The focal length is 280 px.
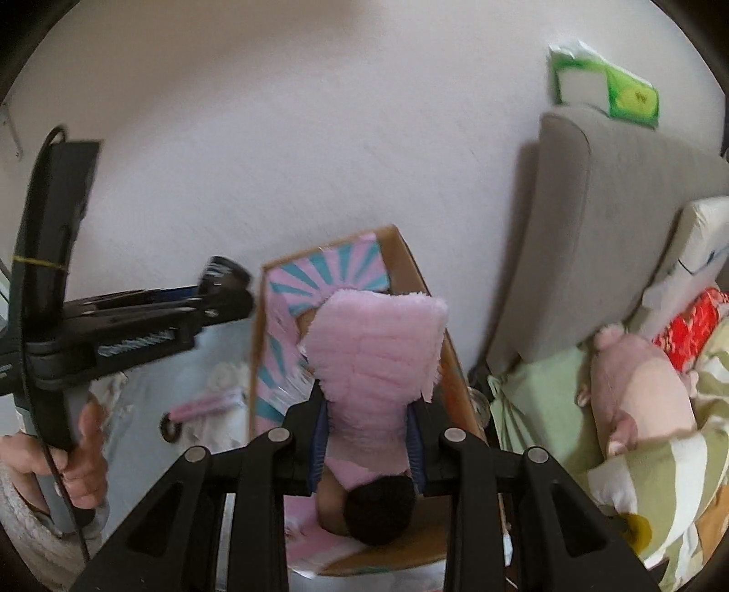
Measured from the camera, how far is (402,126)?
25.3 cm

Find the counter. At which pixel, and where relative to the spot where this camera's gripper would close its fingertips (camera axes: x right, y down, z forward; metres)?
(151, 387), offset (-0.379, 0.100, 0.244)

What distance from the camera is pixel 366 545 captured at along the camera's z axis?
0.573 ft

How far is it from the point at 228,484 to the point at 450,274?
443 mm

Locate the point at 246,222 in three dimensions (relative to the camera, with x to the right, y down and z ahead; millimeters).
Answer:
(-144, -108, 307)

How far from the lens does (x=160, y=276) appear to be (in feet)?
1.072

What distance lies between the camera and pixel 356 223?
0.345 metres

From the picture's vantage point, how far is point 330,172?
283 millimetres

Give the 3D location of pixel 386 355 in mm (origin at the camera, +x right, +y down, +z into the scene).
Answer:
(8, 18, 108)

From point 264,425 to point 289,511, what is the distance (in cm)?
7.7

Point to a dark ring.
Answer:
(166, 430)

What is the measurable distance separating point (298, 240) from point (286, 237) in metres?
0.017

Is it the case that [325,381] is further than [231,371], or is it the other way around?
[231,371]

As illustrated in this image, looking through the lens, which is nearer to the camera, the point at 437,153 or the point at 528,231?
the point at 437,153

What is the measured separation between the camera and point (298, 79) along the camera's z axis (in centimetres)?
19.2

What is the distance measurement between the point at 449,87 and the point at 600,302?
41.1 cm

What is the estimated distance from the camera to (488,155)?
29.1cm

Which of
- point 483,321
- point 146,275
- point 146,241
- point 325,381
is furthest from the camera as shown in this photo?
point 483,321

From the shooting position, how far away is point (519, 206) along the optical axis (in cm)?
36.0
